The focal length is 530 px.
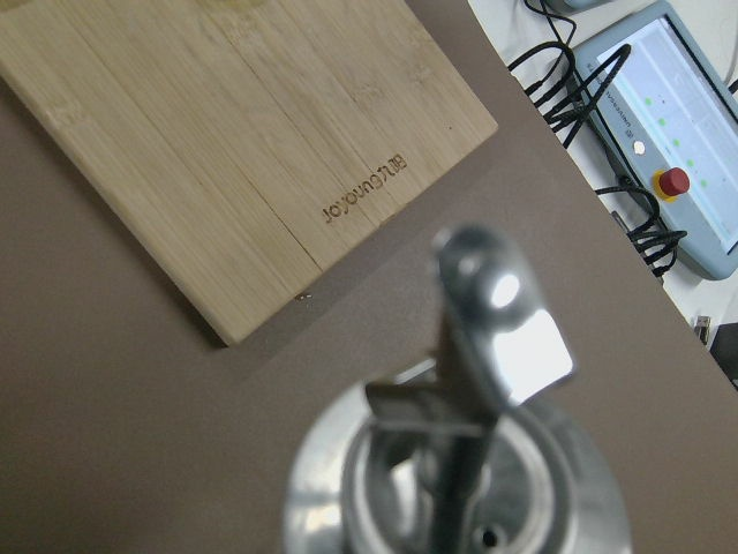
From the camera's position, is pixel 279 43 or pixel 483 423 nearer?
pixel 483 423

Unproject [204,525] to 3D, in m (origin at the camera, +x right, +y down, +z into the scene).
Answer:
(-0.082, 0.124, 0.265)

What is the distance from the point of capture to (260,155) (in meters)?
0.301

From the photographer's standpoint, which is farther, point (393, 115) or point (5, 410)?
point (393, 115)

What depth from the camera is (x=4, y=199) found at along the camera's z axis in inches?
10.30

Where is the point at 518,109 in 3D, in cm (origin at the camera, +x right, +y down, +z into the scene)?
(11.3, -12.7, 40.8)

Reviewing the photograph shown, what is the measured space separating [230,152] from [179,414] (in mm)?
142

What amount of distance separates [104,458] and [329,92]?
23.6 cm

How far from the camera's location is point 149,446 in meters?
0.263

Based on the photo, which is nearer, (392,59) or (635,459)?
(392,59)

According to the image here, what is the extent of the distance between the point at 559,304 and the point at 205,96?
27.1cm

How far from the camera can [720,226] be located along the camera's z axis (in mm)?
586

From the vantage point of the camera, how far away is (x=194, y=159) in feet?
0.940

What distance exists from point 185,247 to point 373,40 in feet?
0.607

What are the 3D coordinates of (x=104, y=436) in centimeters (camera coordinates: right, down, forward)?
(-12.8, 7.8, 25.7)

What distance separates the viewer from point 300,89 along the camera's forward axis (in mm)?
321

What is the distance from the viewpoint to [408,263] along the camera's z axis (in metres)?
0.342

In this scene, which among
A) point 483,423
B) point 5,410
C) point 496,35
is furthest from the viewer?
point 496,35

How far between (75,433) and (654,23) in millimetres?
705

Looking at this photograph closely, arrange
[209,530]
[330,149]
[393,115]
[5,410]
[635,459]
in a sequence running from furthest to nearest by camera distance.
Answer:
[635,459]
[393,115]
[330,149]
[209,530]
[5,410]

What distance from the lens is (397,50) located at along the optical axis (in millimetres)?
355

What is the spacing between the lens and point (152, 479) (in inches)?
10.25

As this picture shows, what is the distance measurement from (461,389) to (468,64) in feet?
0.978
